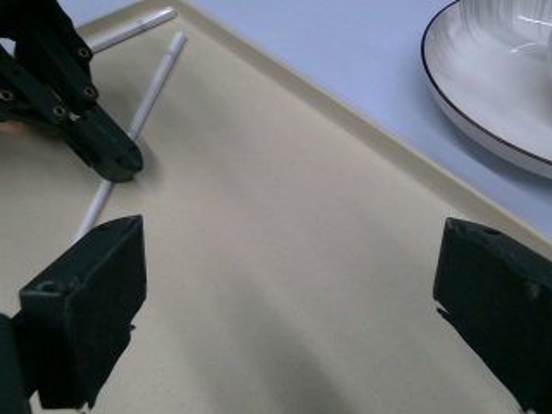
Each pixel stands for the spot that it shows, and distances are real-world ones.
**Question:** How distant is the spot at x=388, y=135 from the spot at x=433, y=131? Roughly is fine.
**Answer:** 38mm

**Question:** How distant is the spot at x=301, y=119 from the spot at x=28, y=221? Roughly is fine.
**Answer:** 170mm

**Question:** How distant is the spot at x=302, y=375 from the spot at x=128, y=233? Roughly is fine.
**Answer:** 105mm

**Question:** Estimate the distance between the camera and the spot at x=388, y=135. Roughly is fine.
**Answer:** 212mm

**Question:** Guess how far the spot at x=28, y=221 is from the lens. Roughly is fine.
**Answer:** 199mm

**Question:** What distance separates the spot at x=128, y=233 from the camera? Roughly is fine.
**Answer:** 82mm

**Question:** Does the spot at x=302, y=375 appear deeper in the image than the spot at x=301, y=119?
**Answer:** No

